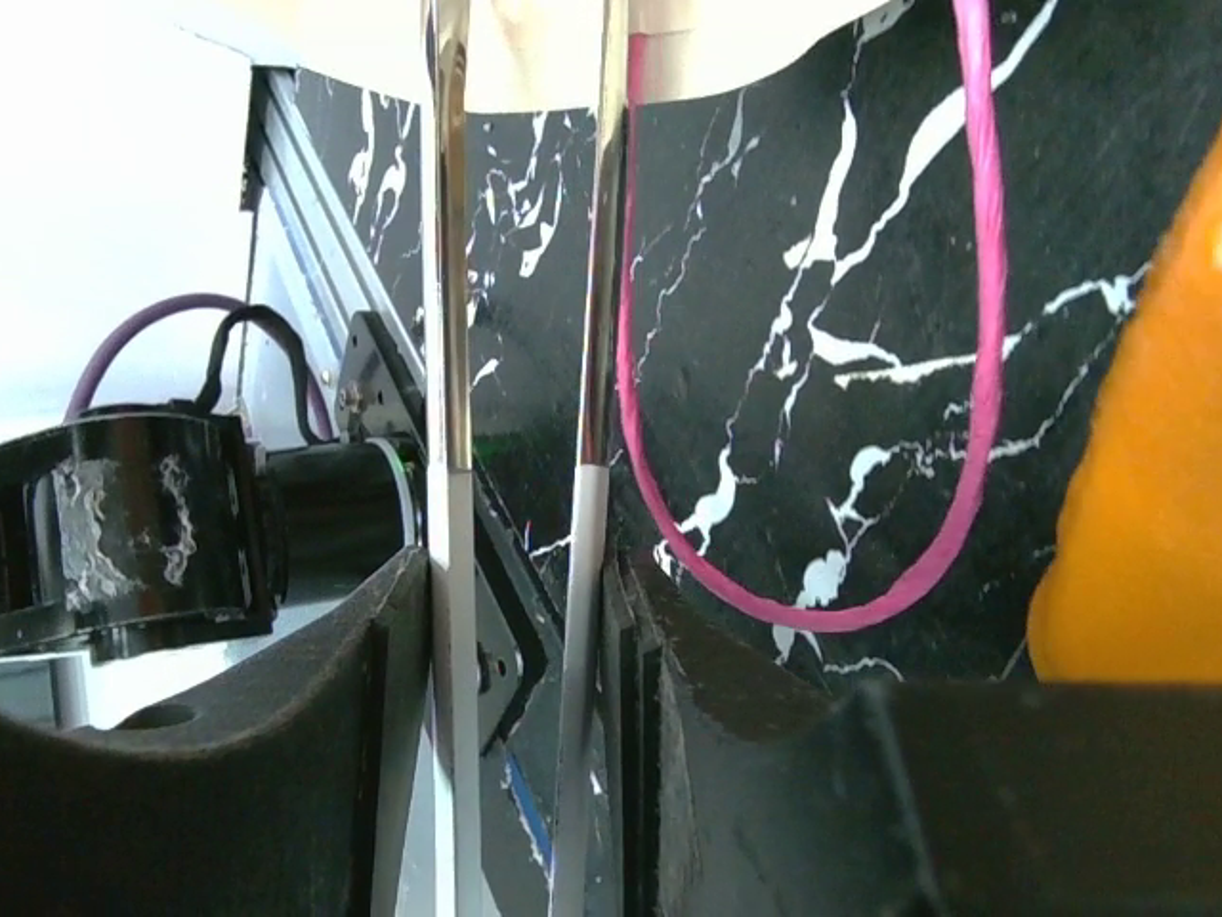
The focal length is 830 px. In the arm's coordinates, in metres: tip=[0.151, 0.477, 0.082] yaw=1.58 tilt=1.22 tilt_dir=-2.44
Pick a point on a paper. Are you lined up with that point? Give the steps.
Paper: at (722, 42)
Going straight down, the gripper lands at: (765, 534)
Gap right in the picture ≈ 0.030 m (measured parallel to the ground, though from here the point appears left of the landing spot)
Gap up in the picture ≈ 0.084 m
Picture right, in the arm's axes = (cos(yaw), sin(yaw)) = (cos(1.58), sin(1.58)) = (-0.009, 1.000)
Picture up, in the arm's axes = (-sin(yaw), cos(yaw)) = (-1.000, -0.009)
Move = gap right × picture right + gap up × picture up = 0.030 × (-0.009, 1.000) + 0.084 × (-1.000, -0.009) = (-0.084, 0.029) m
New position = tip + move = (0.151, 0.477) + (-0.084, 0.029) = (0.067, 0.506) m
Length of the move = √((-0.084)² + 0.029²) = 0.089 m
Lined up (within 0.02 m)? 0.089 ≥ 0.02, so no
